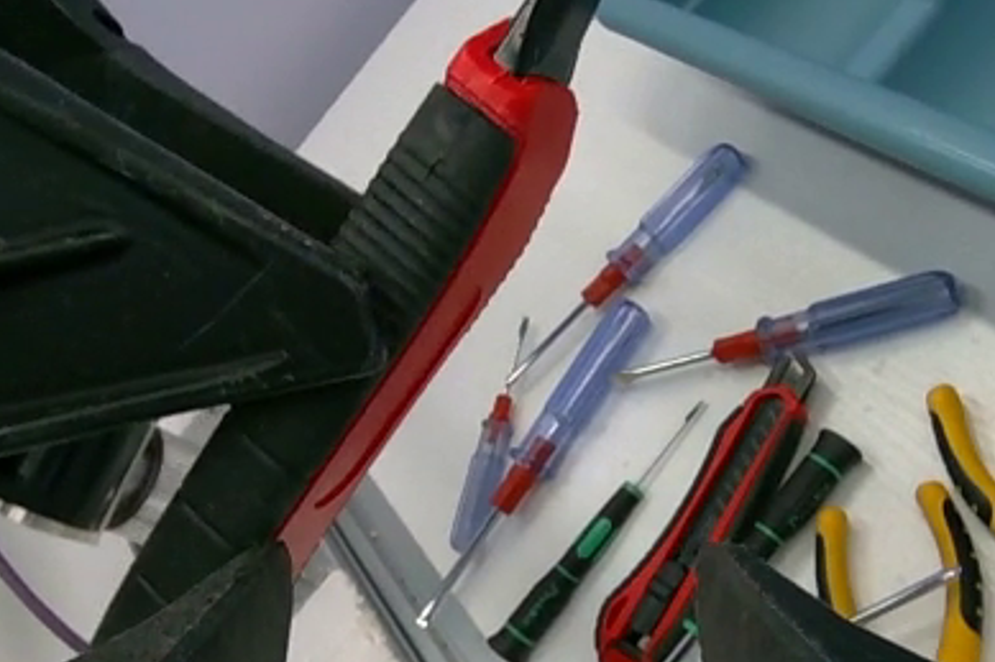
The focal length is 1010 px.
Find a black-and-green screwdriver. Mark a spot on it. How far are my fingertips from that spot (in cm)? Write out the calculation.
Where the fingertips would meet: at (487, 569), depth ≈ 14.9 cm
Black-and-green screwdriver: at (548, 596), depth ≈ 45.1 cm
Ahead = object depth − fingertip depth = 45.1 − 14.9 = 30.2 cm
Right of the fingertips ≈ 2.3 cm
Down from the fingertips ≈ 6.0 cm
Distance = √(ahead² + right² + down²) = √(30.2² + 2.3² + 6.0²) = 30.9 cm
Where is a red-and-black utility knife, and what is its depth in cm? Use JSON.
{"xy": [645, 614], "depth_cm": 41.0}
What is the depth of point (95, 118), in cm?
13.0
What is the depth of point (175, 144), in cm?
16.8
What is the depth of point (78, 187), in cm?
12.9
